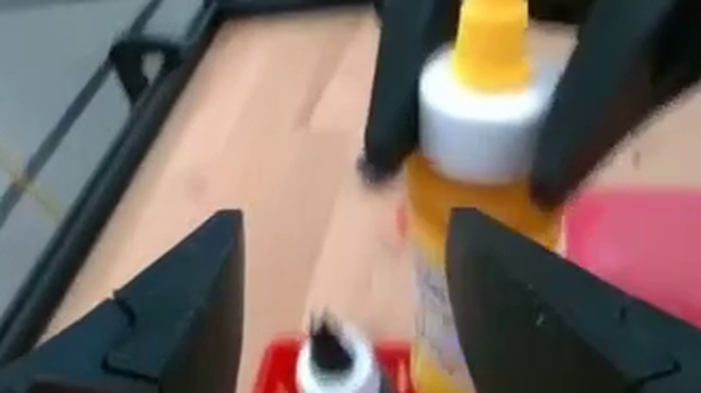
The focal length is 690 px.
> I want to know the distance between the gripper fingertips and the bottle at x=345, y=385. Answer in inches.
5.4 in
> The yellow cap at x=492, y=69 relative to the end effector axis, up/down, as seen from the wrist camera in inches?
up by 0.9 in
> What's the remaining forward stroke to the yellow cap at x=492, y=69 in inches?
0.7 in
